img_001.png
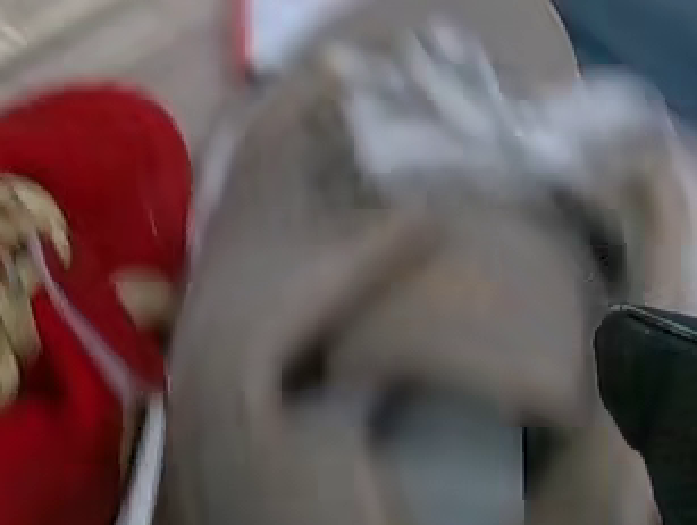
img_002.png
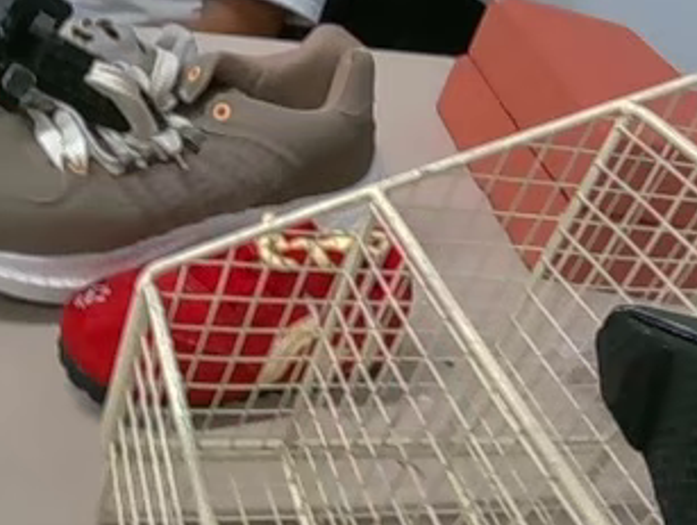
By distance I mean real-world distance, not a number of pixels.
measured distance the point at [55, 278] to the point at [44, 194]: 0.04 meters
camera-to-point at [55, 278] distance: 0.36 meters
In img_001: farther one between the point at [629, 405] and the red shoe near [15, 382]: The red shoe near [15, 382]
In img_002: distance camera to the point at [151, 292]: 0.24 meters
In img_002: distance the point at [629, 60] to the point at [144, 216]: 0.38 meters
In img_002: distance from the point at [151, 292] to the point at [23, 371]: 0.14 meters
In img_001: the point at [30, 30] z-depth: 0.30 meters
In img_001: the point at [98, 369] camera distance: 0.17 meters
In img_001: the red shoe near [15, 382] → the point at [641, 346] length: 0.11 meters
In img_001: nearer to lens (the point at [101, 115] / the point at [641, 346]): The point at [641, 346]
